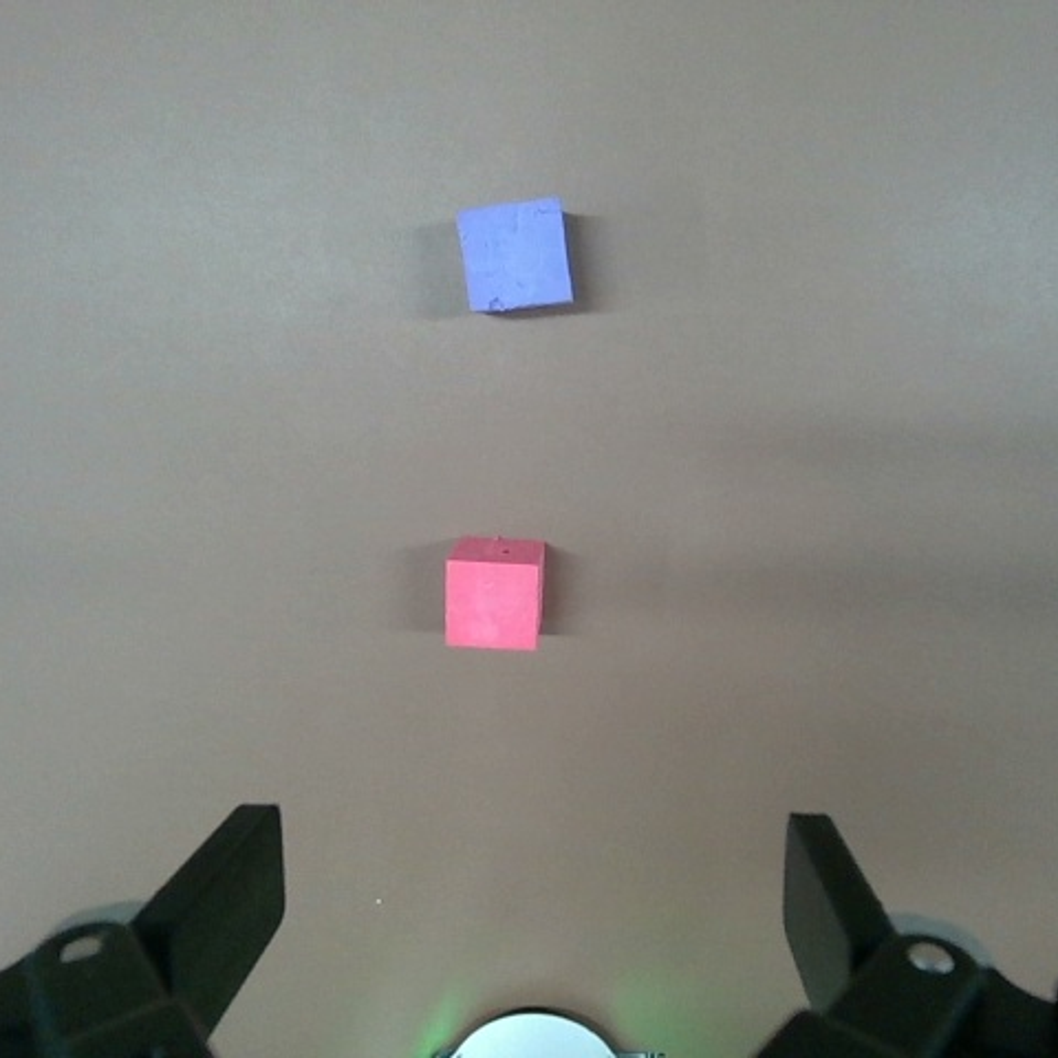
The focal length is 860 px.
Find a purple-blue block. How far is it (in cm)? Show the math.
Location: (510, 241)
Edges: (508, 203), (521, 308)
Apparent span = √((521 - 508)² + (308 - 203)²) = 106 px
Actual span ≈ 6.0 cm
Depth = focal length · actual span / apparent span = 860 · 6.0 / 106 = 48.7 cm
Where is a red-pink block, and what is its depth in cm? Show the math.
Location: (490, 571)
Edges: (494, 538), (494, 646)
Apparent span = 646 - 538 = 108 px
Actual span ≈ 7.4 cm
Depth = focal length · actual span / apparent span = 860 · 7.4 / 108 = 58.9 cm
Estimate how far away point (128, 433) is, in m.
0.588
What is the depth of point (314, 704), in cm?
63.6
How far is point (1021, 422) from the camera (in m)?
0.584
